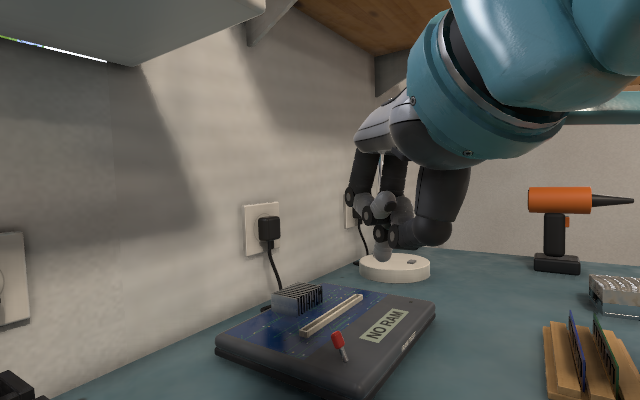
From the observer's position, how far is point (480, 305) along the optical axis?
0.549 meters

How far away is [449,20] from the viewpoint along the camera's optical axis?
0.130 metres

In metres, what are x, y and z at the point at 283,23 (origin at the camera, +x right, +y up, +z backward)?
(-0.067, 0.326, -0.632)

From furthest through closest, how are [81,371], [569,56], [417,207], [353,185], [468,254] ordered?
[468,254] → [81,371] → [353,185] → [417,207] → [569,56]

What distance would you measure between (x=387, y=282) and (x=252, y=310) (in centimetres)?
27.1

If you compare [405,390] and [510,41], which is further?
[405,390]

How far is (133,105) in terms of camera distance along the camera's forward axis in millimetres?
411

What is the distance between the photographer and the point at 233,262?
541mm

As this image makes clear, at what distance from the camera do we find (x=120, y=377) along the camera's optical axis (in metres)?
0.378

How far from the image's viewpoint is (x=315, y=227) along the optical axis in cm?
72.4

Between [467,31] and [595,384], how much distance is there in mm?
366

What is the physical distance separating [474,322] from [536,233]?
0.979 m

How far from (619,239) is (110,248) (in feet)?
4.749

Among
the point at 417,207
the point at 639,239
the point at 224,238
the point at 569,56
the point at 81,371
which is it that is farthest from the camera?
the point at 639,239

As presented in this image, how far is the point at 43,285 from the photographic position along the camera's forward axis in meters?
0.341

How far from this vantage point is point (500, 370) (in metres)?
0.368

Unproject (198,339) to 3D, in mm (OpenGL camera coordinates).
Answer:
(-164, -189, -462)

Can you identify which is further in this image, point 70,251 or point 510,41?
point 70,251

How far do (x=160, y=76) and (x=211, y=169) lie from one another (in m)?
0.138

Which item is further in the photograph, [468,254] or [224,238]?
[468,254]

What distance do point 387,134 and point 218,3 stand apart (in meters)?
0.182

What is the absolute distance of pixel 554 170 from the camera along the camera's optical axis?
4.024ft

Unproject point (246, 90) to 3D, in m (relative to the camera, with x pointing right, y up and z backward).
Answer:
(-0.120, 0.179, -0.559)
